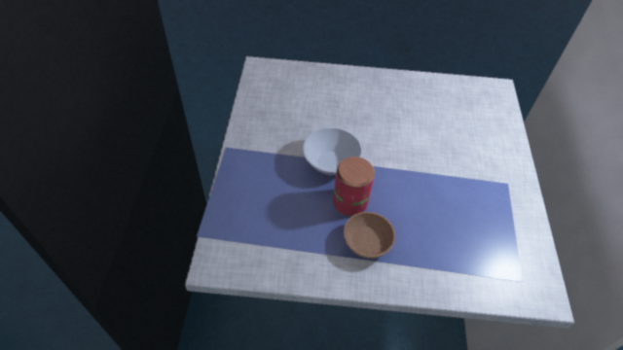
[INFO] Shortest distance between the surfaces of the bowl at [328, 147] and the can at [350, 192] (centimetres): 0.9
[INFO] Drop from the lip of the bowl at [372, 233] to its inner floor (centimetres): 2.5
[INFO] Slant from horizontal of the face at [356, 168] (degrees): 0
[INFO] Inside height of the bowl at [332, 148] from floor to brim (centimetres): 4.6
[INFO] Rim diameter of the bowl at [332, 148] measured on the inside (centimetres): 12.1
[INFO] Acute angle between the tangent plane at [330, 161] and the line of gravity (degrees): 90
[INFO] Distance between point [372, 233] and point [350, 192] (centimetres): 10.1
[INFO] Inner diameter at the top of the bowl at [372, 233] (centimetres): 9.3
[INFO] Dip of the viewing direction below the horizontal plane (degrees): 52
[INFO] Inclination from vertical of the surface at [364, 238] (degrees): 90
